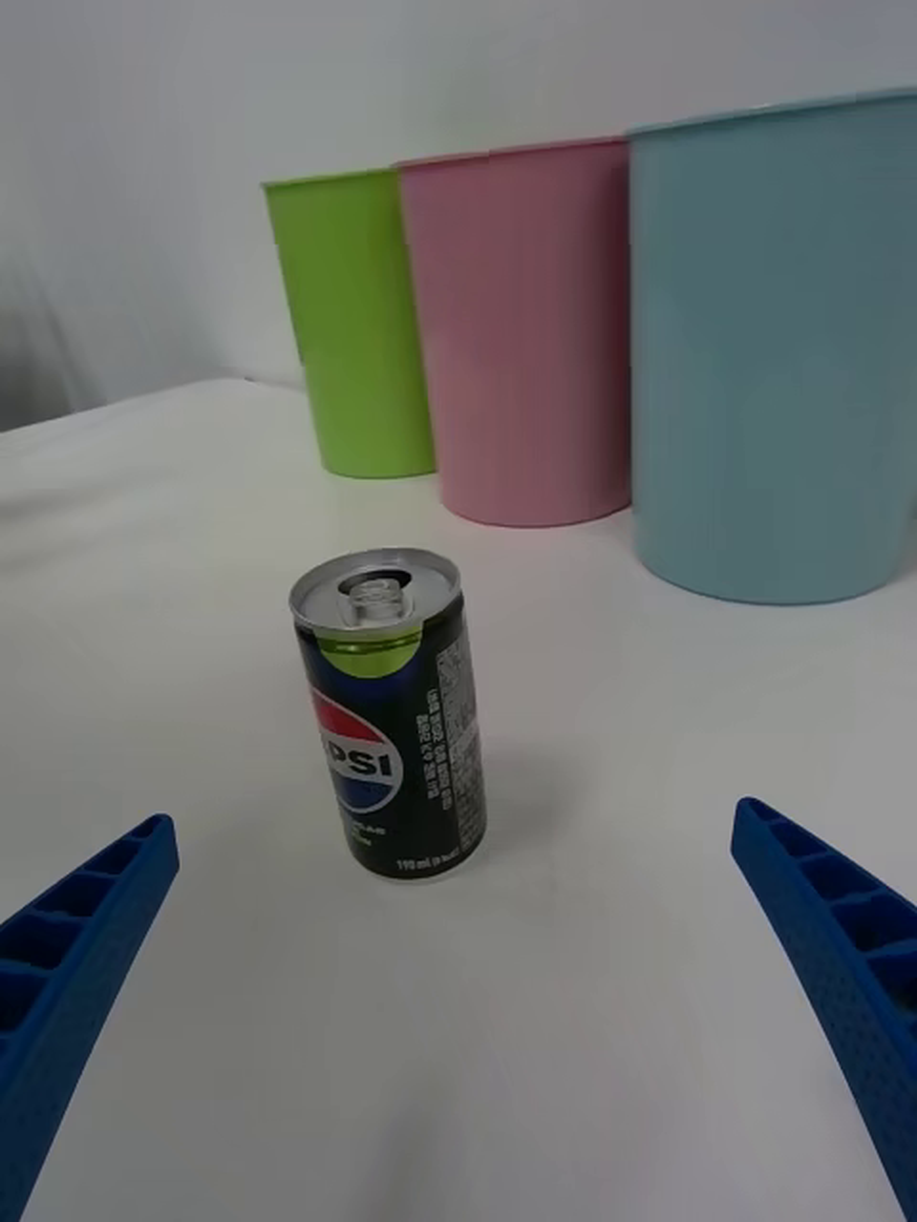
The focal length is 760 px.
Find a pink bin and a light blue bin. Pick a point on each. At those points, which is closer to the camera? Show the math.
Pink bin: pixel (524, 308), depth: about 43.3 cm
Light blue bin: pixel (774, 333), depth: about 32.3 cm
Comparison: 32.3 < 43.3
Closer to the camera: light blue bin
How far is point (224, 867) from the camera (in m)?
0.270
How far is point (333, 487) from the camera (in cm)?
60.7
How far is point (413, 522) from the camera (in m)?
0.531
